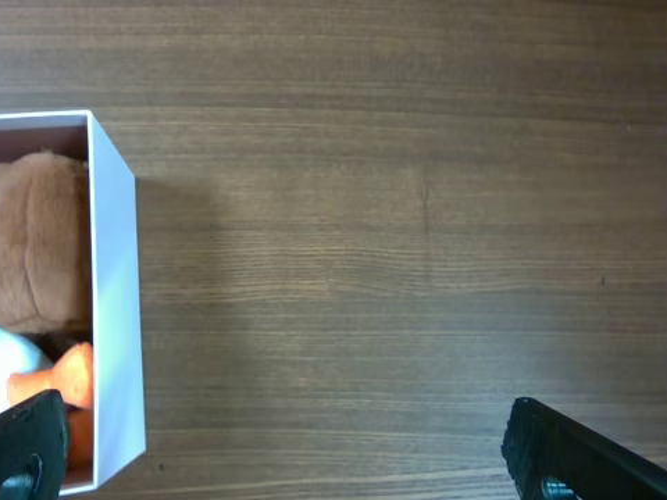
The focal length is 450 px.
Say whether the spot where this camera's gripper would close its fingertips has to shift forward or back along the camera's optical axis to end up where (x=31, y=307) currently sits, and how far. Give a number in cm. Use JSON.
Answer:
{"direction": "forward", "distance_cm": 12.8}

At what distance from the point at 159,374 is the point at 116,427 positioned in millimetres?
72

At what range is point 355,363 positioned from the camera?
31.3 centimetres

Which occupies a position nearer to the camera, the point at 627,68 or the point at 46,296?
the point at 46,296

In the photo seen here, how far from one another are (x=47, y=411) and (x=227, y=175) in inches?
10.49

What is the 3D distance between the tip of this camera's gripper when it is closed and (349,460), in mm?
228

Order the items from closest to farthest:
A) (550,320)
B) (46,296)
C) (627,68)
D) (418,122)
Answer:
(46,296), (550,320), (418,122), (627,68)

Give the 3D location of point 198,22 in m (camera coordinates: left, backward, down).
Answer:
(0.111, -0.359, -0.186)

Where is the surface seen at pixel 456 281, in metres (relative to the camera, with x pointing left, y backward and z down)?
(-0.089, -0.339, 0.023)

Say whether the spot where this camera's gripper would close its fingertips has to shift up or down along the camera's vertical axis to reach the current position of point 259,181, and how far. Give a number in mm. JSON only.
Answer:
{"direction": "up", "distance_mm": 86}

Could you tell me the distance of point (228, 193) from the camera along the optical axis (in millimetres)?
327

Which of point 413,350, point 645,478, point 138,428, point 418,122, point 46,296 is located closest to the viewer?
point 645,478

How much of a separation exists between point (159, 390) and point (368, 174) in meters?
0.22

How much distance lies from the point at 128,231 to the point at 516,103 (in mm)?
321

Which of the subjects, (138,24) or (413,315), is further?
(138,24)

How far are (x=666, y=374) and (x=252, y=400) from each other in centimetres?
30.0

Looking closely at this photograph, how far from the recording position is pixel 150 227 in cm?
31.2

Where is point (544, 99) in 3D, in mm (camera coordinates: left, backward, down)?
(-175, -391, -126)

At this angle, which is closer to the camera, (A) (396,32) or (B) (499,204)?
(B) (499,204)

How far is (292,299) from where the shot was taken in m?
0.32

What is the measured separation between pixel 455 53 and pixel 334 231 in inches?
7.54

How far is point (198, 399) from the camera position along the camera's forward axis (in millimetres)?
290

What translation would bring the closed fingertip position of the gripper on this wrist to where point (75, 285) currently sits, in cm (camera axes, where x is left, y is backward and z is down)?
(12.9, -13.4, -1.6)

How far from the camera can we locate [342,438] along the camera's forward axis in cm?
30.0

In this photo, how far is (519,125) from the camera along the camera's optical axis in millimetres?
380

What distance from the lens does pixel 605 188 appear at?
378 mm

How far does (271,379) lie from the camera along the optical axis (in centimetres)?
30.1
